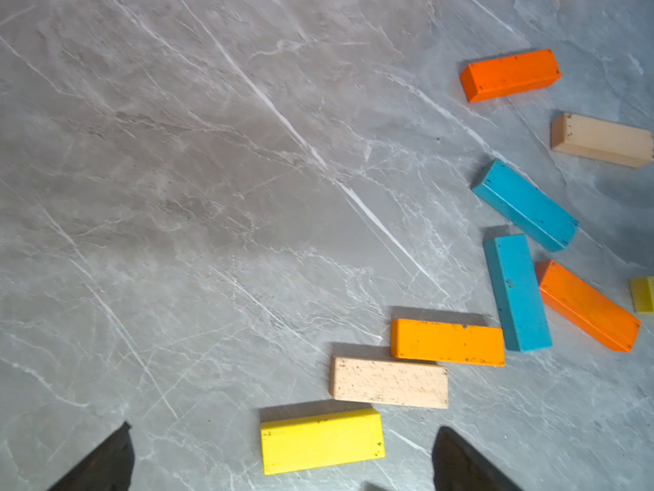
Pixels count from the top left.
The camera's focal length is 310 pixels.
Q: Along the approach axis only, how far from the fingertips to the yellow block near [336, 438]? No need to be exact.
A: 0.08 m
Q: Along the approach axis only, how far from the fingertips to the orange block near [590, 310]? No need to be exact.
A: 0.15 m
Q: Tell me which way, left or right, the TCP should go for the orange block near [590, 310].
A: right
Q: Sideways move to line up with the yellow block near [336, 438], please. No need to be exact.
A: right by 0.04 m
